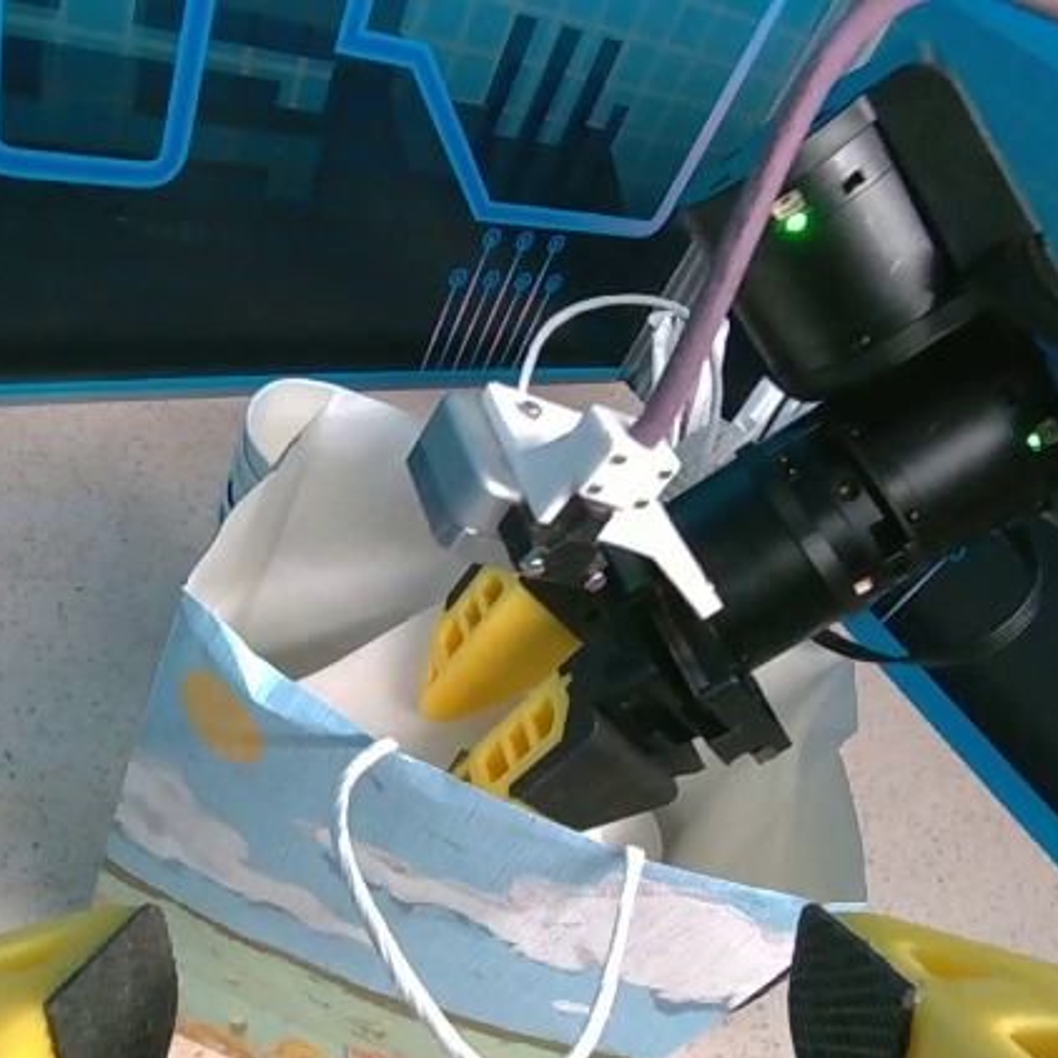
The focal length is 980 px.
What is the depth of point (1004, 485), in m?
0.26
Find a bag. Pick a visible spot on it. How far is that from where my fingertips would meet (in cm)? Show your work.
Where the fingertips would meet: at (482, 958), depth ~ 9.3 cm
Bag: at (527, 933), depth ~ 28.3 cm
Ahead = object depth - fingertip depth = 28.3 - 9.3 = 19.0 cm
Right of the fingertips ~ 1.6 cm
Down from the fingertips ~ 6.3 cm
Distance = sqrt(ahead**2 + right**2 + down**2) = sqrt(19.0**2 + 1.6**2 + 6.3**2) = 20.1 cm
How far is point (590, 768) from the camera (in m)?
0.27
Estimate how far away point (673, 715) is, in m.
0.27
